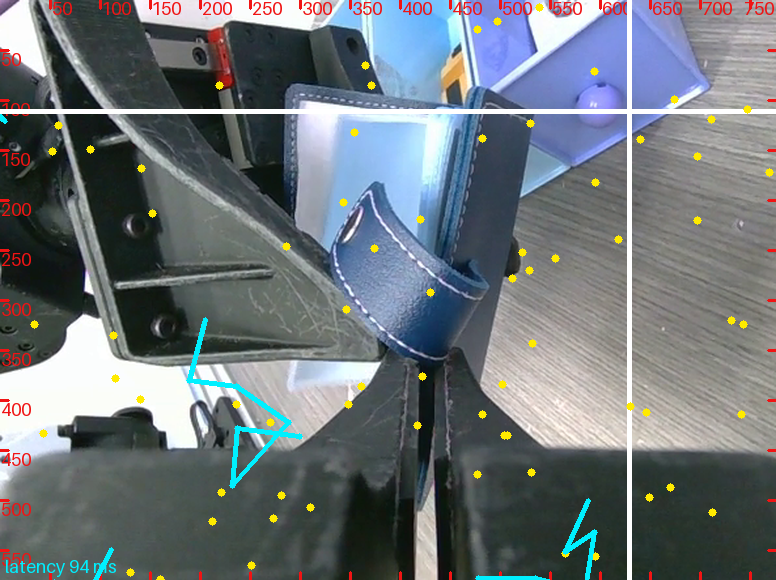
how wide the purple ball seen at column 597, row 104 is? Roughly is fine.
about 19 mm
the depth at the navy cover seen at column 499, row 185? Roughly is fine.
about 133 mm
